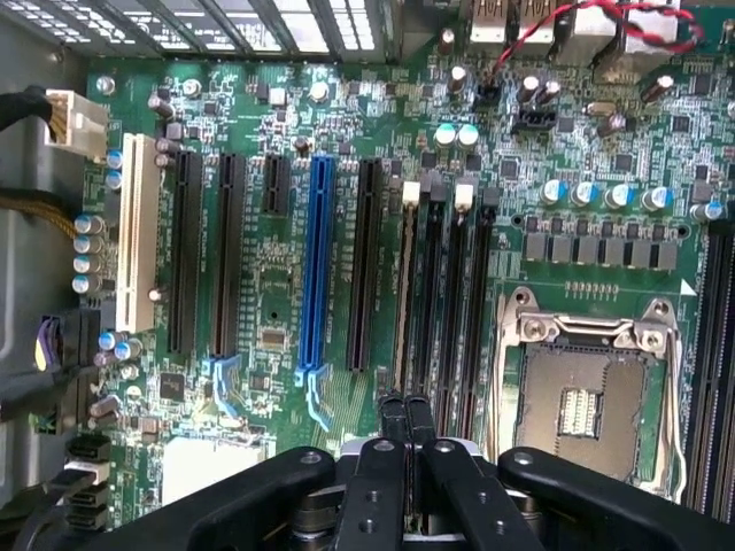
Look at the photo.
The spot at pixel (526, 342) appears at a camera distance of 18.9 cm.
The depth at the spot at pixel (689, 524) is 7.7 cm.
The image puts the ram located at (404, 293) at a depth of 19.4 cm.
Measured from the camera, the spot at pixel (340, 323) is 20.1 cm away.
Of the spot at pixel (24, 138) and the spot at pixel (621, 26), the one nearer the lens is the spot at pixel (621, 26).
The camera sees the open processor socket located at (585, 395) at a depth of 18.9 cm.
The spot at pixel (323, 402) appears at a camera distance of 20.3 cm.
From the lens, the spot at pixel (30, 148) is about 19.1 cm away.
